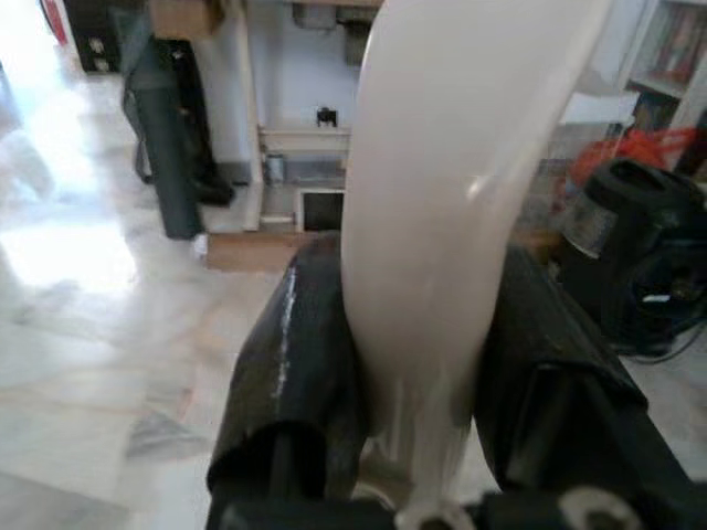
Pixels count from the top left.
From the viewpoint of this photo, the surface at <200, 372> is 97.0 centimetres away.
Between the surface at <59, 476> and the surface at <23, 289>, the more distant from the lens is the surface at <23, 289>.
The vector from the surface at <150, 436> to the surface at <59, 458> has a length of 15.9 centimetres.
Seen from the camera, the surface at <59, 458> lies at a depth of 82.3 centimetres.
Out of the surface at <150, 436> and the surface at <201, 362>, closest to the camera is the surface at <150, 436>.
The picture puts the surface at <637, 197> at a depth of 93.3 centimetres.
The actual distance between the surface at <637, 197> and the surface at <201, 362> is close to 99.8 centimetres.
